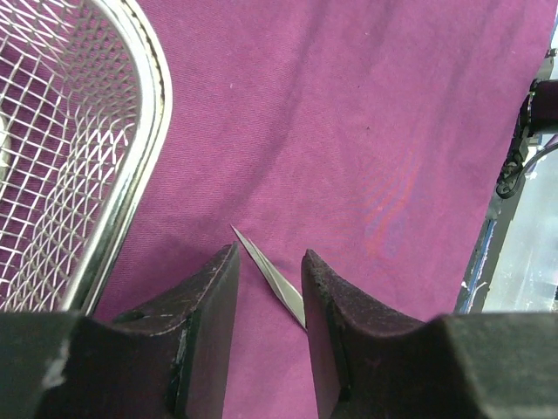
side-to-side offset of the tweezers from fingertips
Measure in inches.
right by 0.4 inches
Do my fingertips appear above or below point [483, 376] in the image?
above
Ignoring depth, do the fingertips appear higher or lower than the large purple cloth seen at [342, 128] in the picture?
lower
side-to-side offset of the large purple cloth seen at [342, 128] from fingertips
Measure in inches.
right by 1.7 inches
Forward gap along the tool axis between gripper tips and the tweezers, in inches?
0.3 inches
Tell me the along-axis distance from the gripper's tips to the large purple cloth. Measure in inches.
3.6 inches
